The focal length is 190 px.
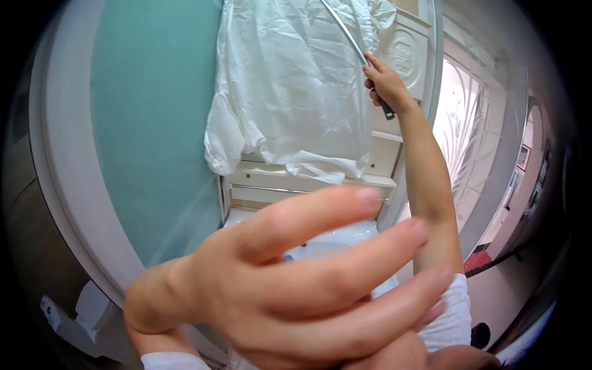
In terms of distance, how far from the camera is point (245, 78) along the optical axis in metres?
0.60

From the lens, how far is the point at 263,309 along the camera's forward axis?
5.4cm

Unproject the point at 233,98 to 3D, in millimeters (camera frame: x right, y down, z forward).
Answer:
(-199, -308, 597)

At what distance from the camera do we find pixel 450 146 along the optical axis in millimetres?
511

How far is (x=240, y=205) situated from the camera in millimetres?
994

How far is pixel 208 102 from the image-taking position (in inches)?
21.98

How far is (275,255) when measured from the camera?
0.202 feet

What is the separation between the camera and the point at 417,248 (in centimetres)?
6.0

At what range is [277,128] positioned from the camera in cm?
68.3

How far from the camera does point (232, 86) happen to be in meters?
0.57
